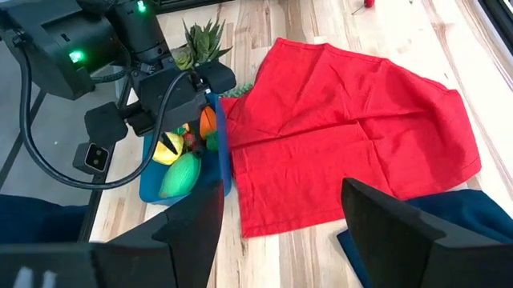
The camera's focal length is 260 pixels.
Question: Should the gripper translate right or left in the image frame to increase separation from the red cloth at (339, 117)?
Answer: Left.

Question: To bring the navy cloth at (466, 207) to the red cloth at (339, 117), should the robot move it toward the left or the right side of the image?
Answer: Left.

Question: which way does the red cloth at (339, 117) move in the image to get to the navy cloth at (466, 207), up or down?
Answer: Down.

